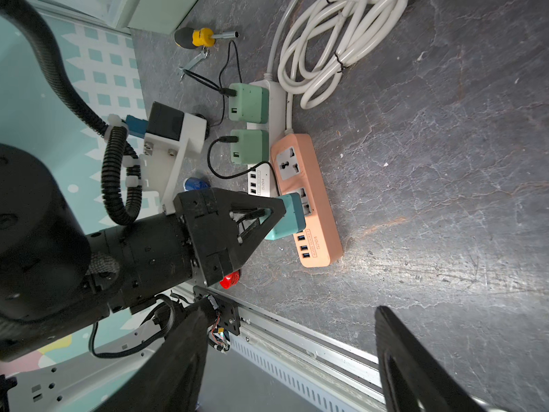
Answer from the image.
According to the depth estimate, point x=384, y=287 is 0.262 m from the camera.
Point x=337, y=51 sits 0.213 m from the camera.
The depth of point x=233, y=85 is 0.275 m.
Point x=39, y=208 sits 0.102 m from the camera.
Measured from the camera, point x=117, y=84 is 0.744 m away.
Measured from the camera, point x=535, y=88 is 0.153 m away.
